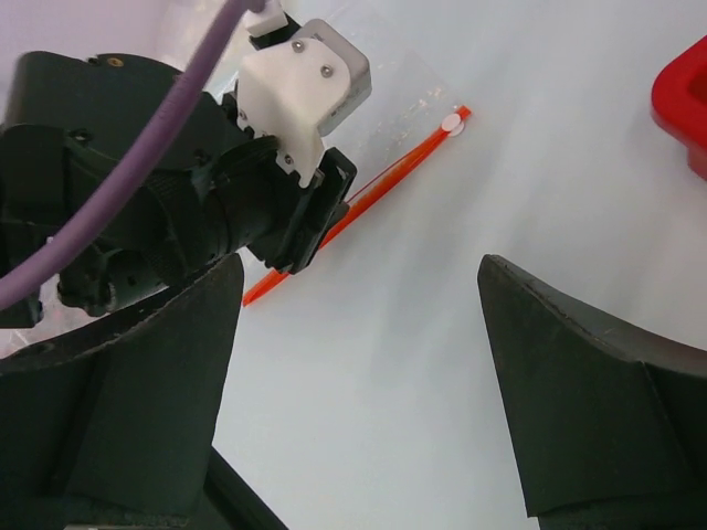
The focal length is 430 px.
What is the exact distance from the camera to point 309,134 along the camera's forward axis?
0.220 metres

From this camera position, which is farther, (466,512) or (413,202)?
(413,202)

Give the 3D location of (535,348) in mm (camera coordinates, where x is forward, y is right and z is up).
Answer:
(105, 42, -22)

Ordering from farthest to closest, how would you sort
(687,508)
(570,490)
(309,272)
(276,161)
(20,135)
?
(309,272), (276,161), (20,135), (570,490), (687,508)

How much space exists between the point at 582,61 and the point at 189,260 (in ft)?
1.153

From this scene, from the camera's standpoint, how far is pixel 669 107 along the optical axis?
0.714ft

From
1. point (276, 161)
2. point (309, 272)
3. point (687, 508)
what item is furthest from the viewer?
point (309, 272)

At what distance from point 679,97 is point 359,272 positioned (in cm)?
26.1

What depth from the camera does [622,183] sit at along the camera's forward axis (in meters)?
0.306

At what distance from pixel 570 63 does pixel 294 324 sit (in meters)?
0.333

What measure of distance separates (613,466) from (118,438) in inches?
3.49

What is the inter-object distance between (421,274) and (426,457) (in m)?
0.141

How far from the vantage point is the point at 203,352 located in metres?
0.116

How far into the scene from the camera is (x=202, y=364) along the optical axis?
0.379 ft

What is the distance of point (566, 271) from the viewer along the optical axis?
0.993ft

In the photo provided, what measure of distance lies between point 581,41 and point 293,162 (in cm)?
29.3

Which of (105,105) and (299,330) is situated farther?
(299,330)

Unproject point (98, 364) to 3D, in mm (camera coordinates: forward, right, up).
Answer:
(74, -45, -19)

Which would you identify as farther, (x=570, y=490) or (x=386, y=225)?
(x=386, y=225)

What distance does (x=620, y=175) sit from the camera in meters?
0.310

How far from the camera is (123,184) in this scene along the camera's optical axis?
0.508 feet

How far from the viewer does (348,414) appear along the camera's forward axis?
0.343 metres

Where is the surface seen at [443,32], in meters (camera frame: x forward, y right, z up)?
(0.469, 0.088, 0.240)
